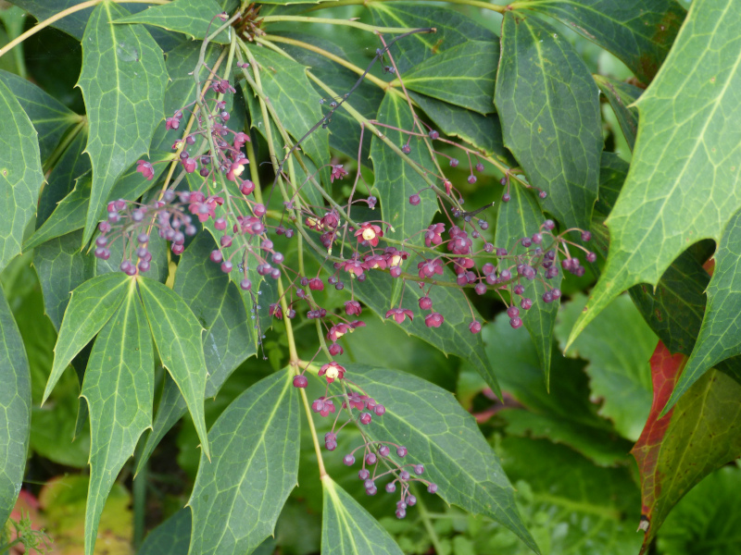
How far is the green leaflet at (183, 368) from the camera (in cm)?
98.0
